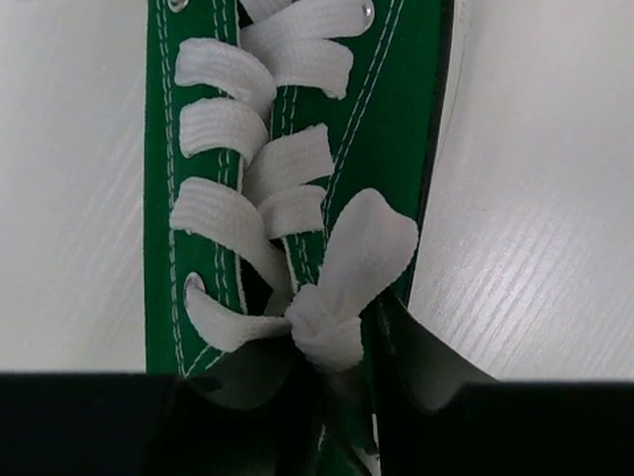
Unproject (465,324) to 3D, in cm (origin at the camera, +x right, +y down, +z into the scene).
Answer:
(5.1, 3.0, 17.6)

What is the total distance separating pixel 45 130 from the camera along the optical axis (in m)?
0.17

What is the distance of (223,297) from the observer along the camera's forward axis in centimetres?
10.7

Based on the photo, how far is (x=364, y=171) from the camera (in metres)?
0.12

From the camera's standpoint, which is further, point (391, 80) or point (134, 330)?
point (134, 330)

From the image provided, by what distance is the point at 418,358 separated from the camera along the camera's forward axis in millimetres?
87

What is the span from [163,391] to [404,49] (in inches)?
4.25

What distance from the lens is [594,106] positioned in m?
0.16

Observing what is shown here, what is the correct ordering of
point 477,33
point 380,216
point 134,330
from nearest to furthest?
point 380,216 < point 477,33 < point 134,330

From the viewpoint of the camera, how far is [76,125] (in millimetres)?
174

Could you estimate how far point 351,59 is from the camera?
4.59 inches

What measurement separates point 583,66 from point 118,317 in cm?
17.6

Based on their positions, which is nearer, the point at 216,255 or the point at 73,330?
the point at 216,255

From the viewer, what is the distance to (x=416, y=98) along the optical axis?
12.6 cm

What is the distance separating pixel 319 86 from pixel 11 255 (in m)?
0.13

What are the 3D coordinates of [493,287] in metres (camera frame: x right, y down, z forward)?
(0.060, 0.017, 0.173)

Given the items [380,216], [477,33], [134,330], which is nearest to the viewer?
[380,216]

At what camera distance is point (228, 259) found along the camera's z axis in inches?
4.15

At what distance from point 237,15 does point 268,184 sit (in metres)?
0.04

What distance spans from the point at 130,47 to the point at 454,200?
116mm

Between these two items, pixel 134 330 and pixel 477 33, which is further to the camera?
pixel 134 330

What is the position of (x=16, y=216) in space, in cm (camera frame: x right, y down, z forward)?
(-10.0, -0.7, 18.0)

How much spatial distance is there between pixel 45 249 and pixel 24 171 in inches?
1.05
